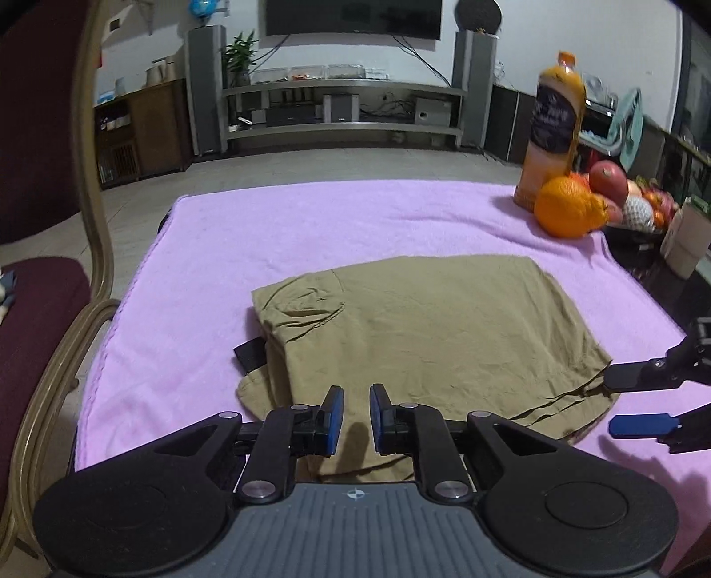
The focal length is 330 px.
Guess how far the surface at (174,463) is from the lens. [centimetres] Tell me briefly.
Its depth is about 6.4 cm.
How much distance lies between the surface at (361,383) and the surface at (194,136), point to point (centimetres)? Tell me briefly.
roughly 218.7 cm
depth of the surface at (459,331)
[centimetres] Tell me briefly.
Somewhere near 24.1 cm.
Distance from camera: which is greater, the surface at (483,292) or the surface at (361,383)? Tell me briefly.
That's the surface at (483,292).
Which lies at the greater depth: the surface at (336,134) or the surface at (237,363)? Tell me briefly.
the surface at (336,134)
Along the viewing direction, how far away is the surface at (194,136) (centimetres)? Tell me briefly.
It's about 171.9 cm away.
